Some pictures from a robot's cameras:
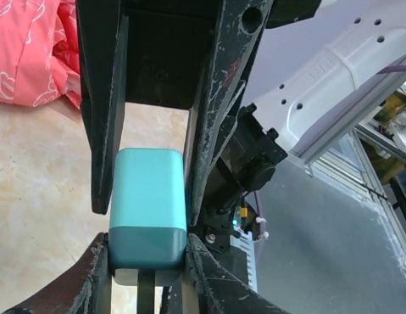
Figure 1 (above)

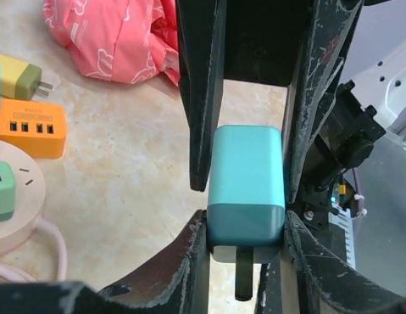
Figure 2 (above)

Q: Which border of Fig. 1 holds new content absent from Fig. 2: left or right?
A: Right.
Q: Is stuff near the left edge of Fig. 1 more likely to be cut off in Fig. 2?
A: No.
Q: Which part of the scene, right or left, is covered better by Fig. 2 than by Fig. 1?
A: Left.
